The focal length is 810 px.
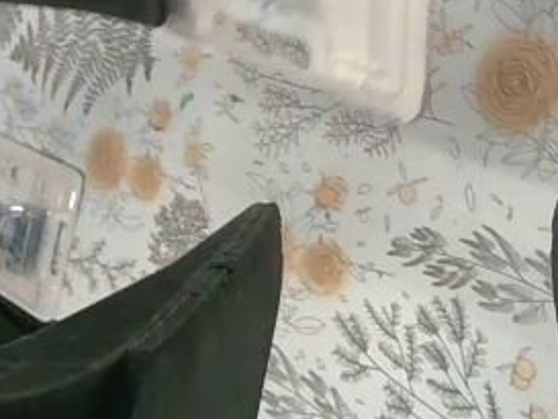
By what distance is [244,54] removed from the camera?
0.220 metres

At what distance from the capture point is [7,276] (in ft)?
1.988

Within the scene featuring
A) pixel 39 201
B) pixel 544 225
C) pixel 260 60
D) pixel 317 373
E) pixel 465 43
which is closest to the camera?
pixel 260 60

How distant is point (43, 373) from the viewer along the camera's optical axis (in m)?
0.079

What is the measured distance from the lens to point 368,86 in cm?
19.0

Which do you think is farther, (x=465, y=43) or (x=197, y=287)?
(x=465, y=43)

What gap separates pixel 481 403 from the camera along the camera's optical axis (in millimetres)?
364

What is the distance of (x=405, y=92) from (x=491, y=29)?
0.646ft

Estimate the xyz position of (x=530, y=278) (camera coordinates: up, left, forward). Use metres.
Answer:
(-0.031, -0.111, 0.348)

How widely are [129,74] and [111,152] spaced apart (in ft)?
0.168

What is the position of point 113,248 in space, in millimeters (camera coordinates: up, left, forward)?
(-23, 101, 535)

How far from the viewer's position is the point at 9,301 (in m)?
0.609

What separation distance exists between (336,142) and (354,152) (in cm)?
1.3

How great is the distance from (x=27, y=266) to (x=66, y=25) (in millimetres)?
167

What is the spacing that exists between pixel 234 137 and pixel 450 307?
6.48 inches

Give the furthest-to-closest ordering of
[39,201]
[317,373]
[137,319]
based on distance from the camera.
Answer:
[39,201] → [317,373] → [137,319]

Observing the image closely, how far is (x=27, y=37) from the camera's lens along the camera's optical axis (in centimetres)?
60.1

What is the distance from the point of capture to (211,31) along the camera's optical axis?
224 mm

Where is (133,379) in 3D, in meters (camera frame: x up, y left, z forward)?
(-0.015, 0.013, 0.080)

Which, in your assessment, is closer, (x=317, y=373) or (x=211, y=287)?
(x=211, y=287)

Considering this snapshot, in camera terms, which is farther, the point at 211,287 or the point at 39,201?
the point at 39,201

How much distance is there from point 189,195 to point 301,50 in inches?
11.61

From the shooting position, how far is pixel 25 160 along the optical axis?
1.959ft
